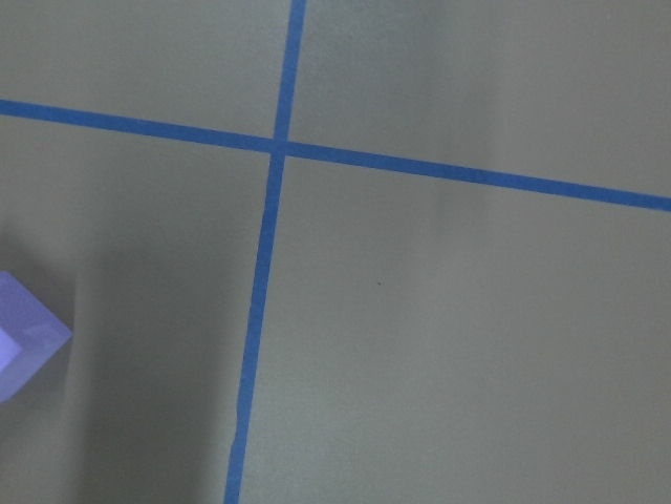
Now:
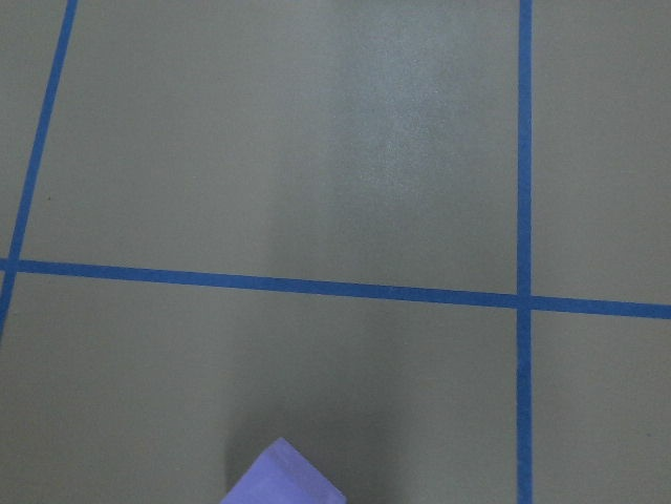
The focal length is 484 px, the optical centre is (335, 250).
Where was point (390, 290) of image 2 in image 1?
[138, 123]
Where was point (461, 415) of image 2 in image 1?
[201, 257]
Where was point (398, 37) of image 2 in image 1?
out of view
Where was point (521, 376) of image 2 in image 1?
[266, 222]
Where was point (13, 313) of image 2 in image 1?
out of view
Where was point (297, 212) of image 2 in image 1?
[36, 25]
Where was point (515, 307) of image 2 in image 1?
[269, 151]
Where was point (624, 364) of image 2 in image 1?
[368, 216]
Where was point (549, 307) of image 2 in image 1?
[304, 154]
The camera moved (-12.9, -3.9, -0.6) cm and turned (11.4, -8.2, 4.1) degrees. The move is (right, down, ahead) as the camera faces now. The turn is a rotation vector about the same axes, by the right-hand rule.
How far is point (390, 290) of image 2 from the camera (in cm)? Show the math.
In image 1: (138, 123)
Lens distortion: small
With the camera's turn undone = (138, 123) rotated by (-11.4, 8.2, -4.1) degrees = (215, 236)
Disparity in x = 215 - 390 = -175 px
Pixels from centre = 215 - 335 = -120 px
Depth = (focal length * move right - pixels from centre * move ahead) / disparity = (484 * (-12.9) - (-120) * (-0.6)) / (-175) = (-6243.6 - 72) / (-175) = -6315.6 / (-175) = 36.1 cm
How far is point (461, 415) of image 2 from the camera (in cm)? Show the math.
In image 1: (201, 257)
Lens distortion: small
With the camera's turn undone = (201, 257) rotated by (-11.4, 8.2, -4.1) degrees = (275, 361)
Disparity in x = 275 - 461 = -186 px
Pixels from centre = 275 - 335 = -60 px
Depth = (focal length * move right - pixels from centre * move ahead) / disparity = (484 * (-12.9) - (-60) * (-0.6)) / (-186) = (-6243.6 - 36) / (-186) = -6279.6 / (-186) = 33.8 cm
